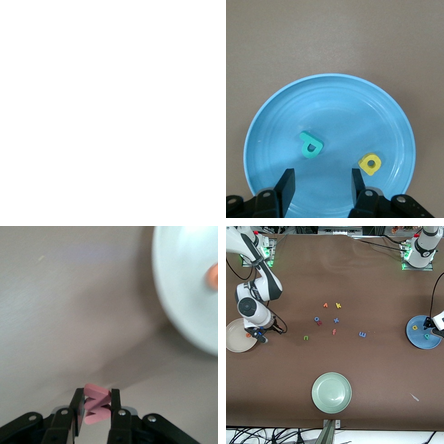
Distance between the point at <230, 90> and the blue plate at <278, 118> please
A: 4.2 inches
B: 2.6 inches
B
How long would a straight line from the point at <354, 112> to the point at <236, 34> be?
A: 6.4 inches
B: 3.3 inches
A
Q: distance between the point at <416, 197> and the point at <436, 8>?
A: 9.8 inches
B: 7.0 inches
A
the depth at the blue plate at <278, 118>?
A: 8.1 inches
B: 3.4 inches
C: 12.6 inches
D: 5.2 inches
A
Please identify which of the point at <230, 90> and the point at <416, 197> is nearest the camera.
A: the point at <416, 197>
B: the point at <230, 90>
B
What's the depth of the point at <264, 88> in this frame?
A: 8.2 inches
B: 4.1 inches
A
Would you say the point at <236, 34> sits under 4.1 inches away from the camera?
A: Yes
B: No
B
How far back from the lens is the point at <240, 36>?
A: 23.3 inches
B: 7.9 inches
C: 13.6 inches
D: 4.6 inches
B
